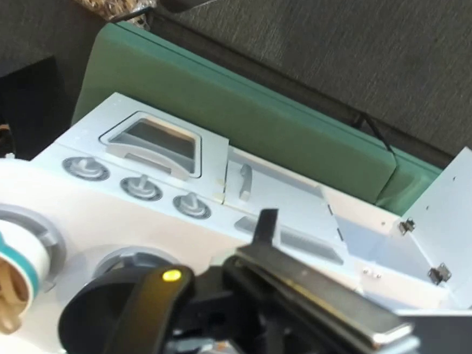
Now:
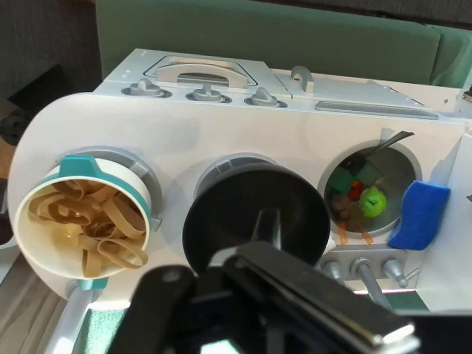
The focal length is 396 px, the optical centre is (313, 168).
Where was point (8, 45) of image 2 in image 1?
[12, 24]
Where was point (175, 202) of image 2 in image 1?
[76, 270]
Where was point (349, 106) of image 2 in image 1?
hidden
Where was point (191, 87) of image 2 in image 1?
[133, 170]
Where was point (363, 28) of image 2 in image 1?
[328, 139]
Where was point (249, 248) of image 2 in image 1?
on the gripper
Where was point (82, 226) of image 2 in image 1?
out of view
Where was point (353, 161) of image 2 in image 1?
hidden
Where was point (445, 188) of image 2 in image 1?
hidden
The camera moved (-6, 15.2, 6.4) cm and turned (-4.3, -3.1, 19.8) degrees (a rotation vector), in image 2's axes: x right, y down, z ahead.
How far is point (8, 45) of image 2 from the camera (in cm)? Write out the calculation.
Same point in image 1: (12, 24)
Lens distortion: small
With the camera's turn undone = (12, 24) rotated by (4.3, 3.1, -19.8) degrees = (4, 103)
Disparity in y = 103 - 45 = 58 px
Pixels from centre = 103 - 168 = -65 px
Depth = (focal length * move down - pixels from centre * move ahead) / disparity = (396 * 15.2 - (-65) * 6.4) / 58 = (6019.2 - (-416)) / 58 = 6435.2 / 58 = 111.0 cm
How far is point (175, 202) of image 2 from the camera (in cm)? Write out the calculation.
Same point in image 1: (76, 270)
Lens distortion: small
With the camera's turn undone = (76, 270) rotated by (4.3, 3.1, -19.8) degrees = (149, 304)
Disparity in y = 304 - 202 = 102 px
Pixels from centre = 304 - 168 = 136 px
Depth = (focal length * move down - pixels from centre * move ahead) / disparity = (396 * 15.2 - 136 * 6.4) / 102 = (6019.2 - 870.4) / 102 = 5148.8 / 102 = 50.5 cm
